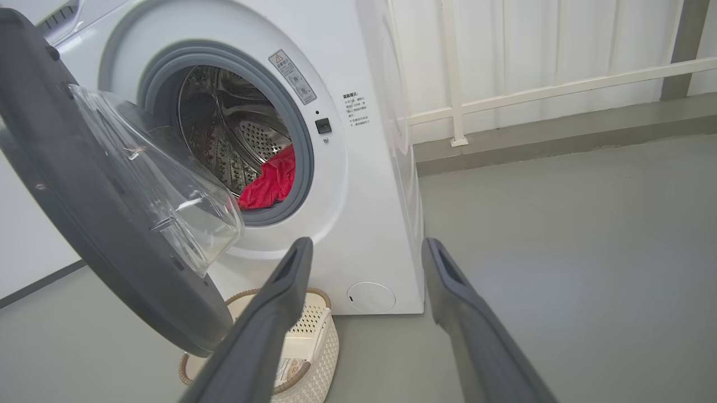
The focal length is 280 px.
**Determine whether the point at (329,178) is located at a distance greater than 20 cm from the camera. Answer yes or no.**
Yes.

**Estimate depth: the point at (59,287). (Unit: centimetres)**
Approx. 120.1 cm.

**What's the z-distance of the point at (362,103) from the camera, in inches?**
Approx. 14.7 in.

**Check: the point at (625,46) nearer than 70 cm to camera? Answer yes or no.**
No.

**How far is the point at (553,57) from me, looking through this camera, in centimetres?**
Approx. 94.8 cm.

